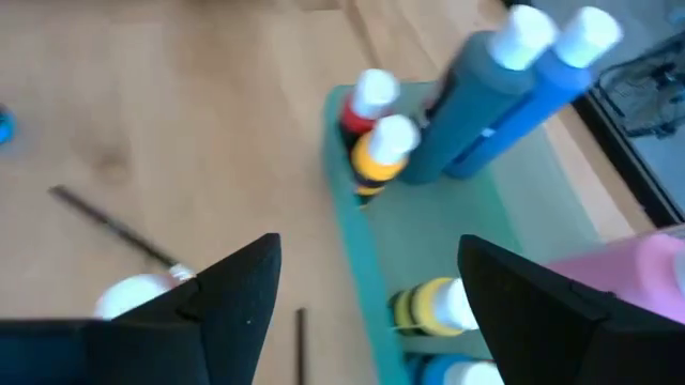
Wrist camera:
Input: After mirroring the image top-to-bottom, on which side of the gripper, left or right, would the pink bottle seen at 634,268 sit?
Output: right
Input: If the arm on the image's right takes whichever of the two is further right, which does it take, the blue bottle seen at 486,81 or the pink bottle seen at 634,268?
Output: the pink bottle
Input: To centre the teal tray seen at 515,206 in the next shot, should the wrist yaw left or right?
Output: right
